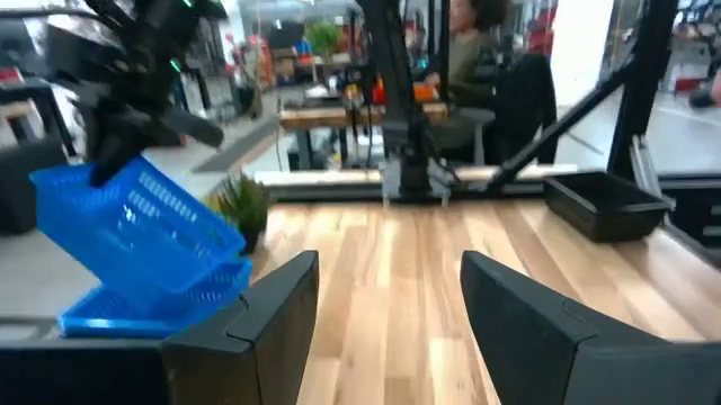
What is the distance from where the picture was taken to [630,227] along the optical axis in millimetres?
512

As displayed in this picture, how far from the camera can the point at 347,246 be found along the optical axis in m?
0.56

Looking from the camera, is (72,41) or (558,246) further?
(558,246)

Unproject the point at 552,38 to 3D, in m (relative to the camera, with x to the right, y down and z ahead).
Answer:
(2.063, -1.821, 3.937)

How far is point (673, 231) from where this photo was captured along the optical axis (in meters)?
0.54

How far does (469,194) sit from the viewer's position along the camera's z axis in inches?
27.15

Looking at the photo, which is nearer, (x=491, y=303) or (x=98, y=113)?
(x=491, y=303)

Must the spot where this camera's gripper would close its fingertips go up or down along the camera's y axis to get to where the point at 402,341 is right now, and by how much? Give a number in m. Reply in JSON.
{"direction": "down", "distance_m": 0.124}

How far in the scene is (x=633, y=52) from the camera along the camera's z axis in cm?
56.4

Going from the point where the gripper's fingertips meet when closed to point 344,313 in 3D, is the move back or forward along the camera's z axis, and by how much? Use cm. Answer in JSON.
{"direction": "forward", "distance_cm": 31.8}

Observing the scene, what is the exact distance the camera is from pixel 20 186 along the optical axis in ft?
8.61

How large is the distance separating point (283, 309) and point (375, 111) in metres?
1.73

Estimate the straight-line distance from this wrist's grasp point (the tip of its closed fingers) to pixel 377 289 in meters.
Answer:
0.36

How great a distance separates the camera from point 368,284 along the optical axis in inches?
18.76

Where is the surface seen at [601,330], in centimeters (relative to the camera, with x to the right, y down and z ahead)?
(4.0, 2.1, 6.1)

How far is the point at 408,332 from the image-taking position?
0.39 meters

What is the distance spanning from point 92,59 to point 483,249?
1.657ft

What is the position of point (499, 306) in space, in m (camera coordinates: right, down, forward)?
(0.031, 0.023, 0.082)

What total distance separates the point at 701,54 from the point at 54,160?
6.92 metres

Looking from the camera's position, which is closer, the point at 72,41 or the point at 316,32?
the point at 72,41

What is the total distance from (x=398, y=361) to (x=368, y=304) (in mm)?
92

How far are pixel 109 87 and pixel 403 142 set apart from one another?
17.53 inches

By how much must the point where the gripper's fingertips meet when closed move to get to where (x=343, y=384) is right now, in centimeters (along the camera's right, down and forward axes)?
(-2.9, 14.7, 22.9)

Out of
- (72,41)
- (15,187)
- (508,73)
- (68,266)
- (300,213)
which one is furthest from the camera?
(15,187)

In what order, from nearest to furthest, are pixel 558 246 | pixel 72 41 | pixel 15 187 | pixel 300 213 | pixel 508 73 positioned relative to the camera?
1. pixel 72 41
2. pixel 558 246
3. pixel 300 213
4. pixel 508 73
5. pixel 15 187

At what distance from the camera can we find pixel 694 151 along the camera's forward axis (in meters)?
2.99

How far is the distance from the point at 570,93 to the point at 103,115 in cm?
468.2
